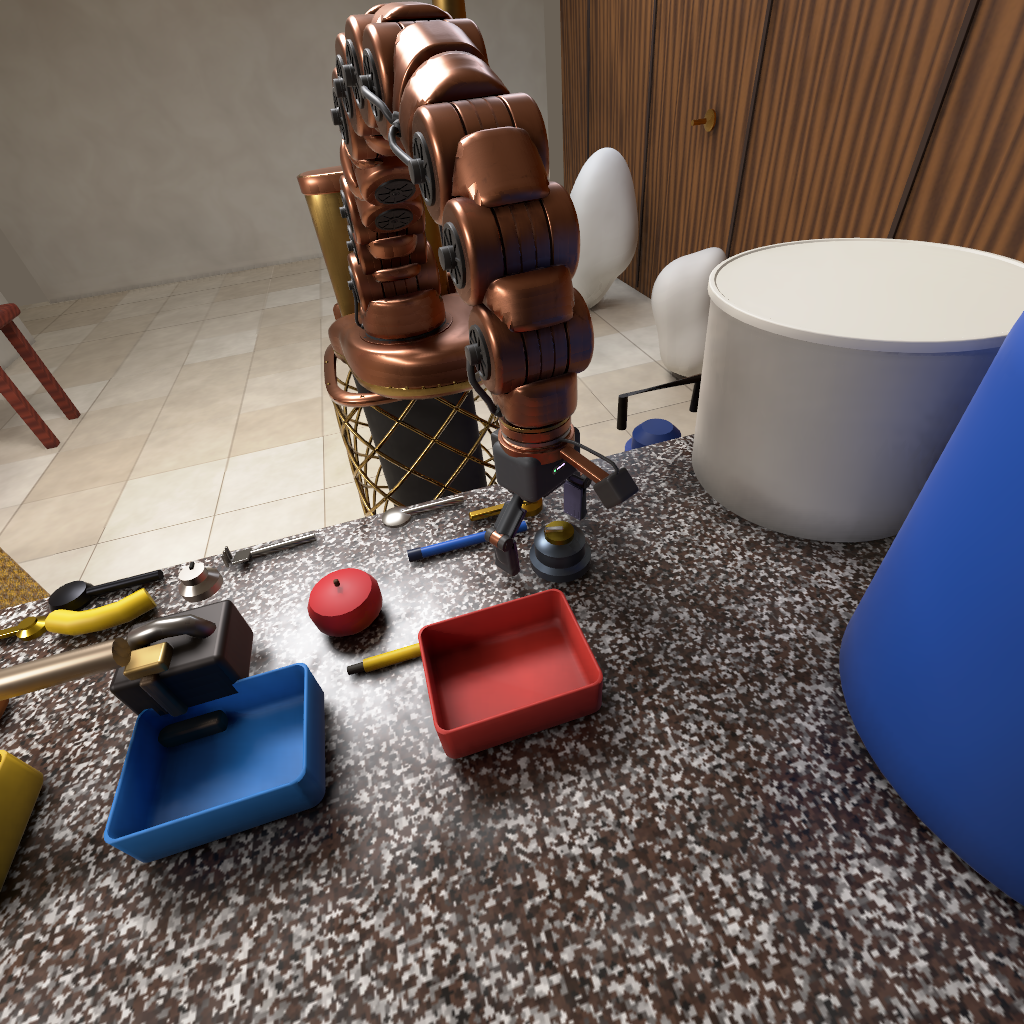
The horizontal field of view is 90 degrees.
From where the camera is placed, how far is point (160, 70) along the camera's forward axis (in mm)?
4117

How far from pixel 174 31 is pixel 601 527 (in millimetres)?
5784

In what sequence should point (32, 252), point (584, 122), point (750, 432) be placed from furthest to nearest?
1. point (32, 252)
2. point (584, 122)
3. point (750, 432)

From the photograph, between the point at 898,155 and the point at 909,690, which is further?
the point at 898,155

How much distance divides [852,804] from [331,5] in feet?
19.674

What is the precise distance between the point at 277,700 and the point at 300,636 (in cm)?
7.6

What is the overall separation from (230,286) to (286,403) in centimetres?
273.7

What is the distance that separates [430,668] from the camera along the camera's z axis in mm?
435

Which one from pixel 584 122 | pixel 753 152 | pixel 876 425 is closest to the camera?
pixel 876 425

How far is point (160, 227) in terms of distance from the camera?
4.720 m

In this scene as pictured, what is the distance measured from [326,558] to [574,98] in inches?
180.33

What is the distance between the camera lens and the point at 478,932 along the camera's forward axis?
1.042 ft

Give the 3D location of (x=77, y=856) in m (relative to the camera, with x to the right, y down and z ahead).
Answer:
(-0.314, 0.249, 0.371)

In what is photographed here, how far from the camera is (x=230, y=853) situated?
36.3cm

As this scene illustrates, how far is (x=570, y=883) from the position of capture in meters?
0.332

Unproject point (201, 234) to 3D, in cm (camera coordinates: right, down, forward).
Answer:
(-292.4, -261.3, 483.7)

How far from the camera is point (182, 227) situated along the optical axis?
476.5 centimetres

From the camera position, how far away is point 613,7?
3083mm

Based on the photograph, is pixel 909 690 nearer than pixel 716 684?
Yes

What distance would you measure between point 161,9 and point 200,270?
6.143ft

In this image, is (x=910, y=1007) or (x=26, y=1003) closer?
(x=910, y=1007)

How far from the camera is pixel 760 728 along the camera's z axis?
395 mm

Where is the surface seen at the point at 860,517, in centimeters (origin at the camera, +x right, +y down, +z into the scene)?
(34.2, 0.5, 50.4)
